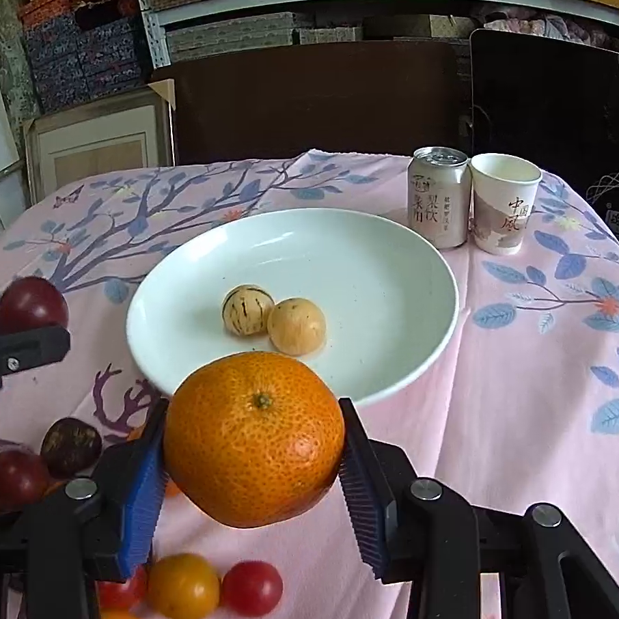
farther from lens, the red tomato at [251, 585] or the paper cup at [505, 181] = paper cup
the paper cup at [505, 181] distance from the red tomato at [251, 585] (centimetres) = 35
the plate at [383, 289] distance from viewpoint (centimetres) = 34
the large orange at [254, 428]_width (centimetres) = 4
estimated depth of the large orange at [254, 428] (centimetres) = 9
